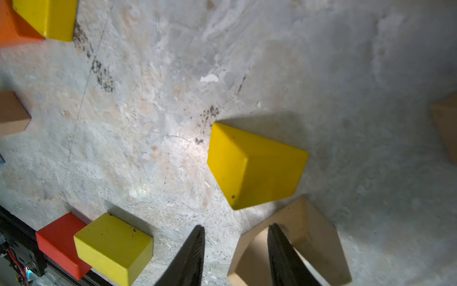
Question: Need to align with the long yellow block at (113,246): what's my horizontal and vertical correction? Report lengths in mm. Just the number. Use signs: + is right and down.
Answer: (-103, 50)

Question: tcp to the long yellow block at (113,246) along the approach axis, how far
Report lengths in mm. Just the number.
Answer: 23

